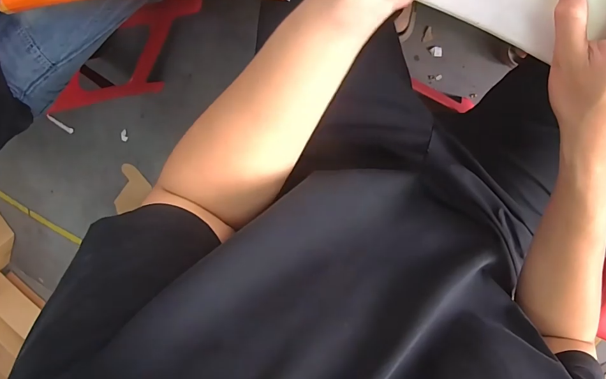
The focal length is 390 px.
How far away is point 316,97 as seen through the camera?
290 mm

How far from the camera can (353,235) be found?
28.9cm

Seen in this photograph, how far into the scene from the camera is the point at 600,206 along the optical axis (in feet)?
0.816

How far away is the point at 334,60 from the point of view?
261mm

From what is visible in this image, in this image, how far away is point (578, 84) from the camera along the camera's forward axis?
205 mm

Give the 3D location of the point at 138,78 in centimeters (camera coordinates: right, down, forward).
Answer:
(-47.8, -32.5, 103.2)

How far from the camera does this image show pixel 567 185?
0.256 metres

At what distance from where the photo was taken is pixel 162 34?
987 mm

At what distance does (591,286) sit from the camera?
29.0cm

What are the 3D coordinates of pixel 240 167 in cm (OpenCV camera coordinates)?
(-4.8, -1.7, 29.6)

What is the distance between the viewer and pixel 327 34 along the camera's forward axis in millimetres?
228
